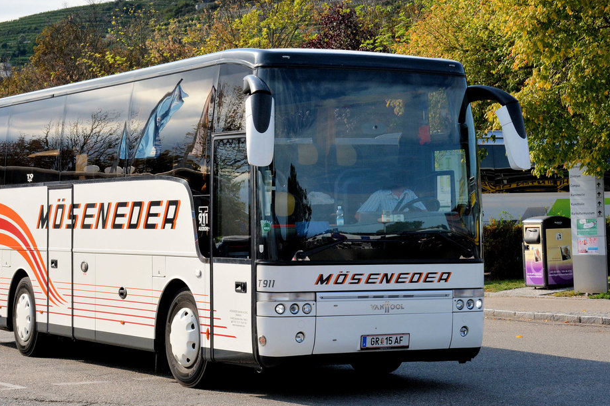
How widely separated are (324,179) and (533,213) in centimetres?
2346

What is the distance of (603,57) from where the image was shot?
55.0 ft

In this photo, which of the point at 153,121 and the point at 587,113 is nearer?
the point at 153,121

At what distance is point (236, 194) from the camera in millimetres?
8840

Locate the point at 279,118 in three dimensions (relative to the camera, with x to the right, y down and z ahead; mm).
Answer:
(-235, -782, 8587)

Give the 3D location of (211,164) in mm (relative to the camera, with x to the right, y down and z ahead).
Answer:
(-928, -382, 9247)

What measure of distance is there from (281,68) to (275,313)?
228 cm

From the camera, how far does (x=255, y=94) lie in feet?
26.3

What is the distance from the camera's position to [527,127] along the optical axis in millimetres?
18176

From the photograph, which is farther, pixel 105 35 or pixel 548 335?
pixel 105 35

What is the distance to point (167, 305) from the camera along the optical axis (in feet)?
33.1

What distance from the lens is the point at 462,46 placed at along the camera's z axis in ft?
72.5

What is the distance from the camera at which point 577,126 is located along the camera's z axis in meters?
18.2

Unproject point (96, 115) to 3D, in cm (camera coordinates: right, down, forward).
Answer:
(-262, -110, 1164)

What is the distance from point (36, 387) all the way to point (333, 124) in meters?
4.29

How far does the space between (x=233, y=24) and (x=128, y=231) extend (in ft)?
103

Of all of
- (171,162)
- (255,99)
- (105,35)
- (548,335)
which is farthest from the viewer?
(105,35)

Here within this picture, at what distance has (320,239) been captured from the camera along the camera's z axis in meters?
8.50

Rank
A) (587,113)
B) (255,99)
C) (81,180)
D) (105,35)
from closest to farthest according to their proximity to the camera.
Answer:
1. (255,99)
2. (81,180)
3. (587,113)
4. (105,35)

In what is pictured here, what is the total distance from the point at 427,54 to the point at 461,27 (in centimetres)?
106

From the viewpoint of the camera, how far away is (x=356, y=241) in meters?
8.62

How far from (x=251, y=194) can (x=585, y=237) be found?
12478mm
